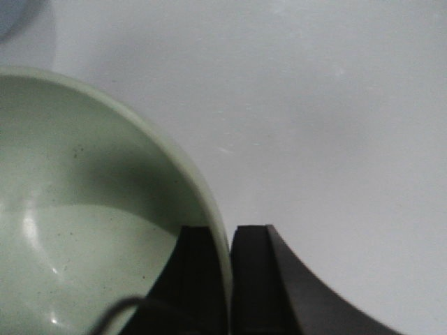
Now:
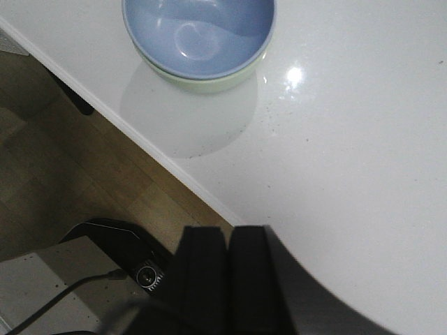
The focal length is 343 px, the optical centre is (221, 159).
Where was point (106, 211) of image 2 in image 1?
hidden
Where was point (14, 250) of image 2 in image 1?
hidden
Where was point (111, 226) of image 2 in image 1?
hidden
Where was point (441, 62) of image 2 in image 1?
out of view
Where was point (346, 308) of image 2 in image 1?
on the gripper
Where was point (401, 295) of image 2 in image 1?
out of view
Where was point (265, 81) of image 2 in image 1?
hidden
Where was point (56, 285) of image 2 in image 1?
out of view
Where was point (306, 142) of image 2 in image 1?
out of view
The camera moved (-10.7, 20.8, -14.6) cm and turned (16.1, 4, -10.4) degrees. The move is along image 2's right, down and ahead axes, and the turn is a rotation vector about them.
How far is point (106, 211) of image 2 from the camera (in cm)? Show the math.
Same point in image 1: hidden, so can't triangulate
Depth by eye ~ 126.9 cm
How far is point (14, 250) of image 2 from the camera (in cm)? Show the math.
Same point in image 1: hidden, so can't triangulate
Depth by eye ~ 124.5 cm
